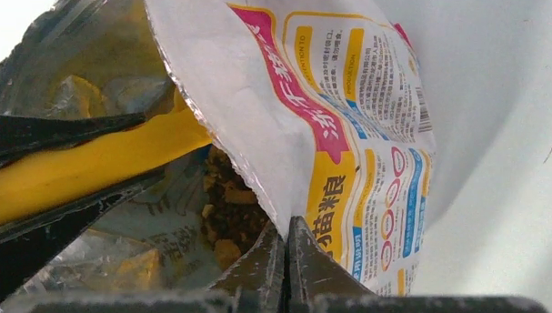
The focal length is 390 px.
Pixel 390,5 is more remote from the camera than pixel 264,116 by 0.27 metres.
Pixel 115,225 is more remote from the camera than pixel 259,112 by 0.09 metres.
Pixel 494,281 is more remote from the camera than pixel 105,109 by 0.17 metres.
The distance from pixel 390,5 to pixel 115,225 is 0.34 metres.
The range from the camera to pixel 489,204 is 0.37 metres.
